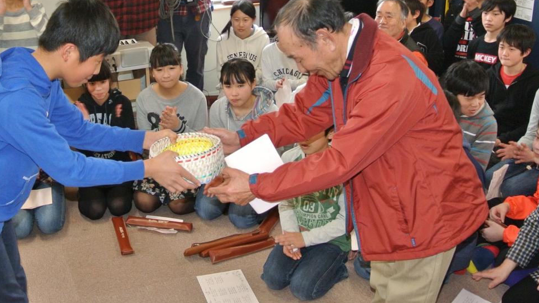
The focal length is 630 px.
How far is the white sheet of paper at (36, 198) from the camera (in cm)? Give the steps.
Edge pixels: (20, 208), (52, 202)
Physical size ≈ 18.1 cm
Size in pixels = √((52 − 20)² + (208 − 202)²) = 33 px
Depth = focal length × physical size / size in pixels = 630 × 18.1 / 33 = 345.5 cm
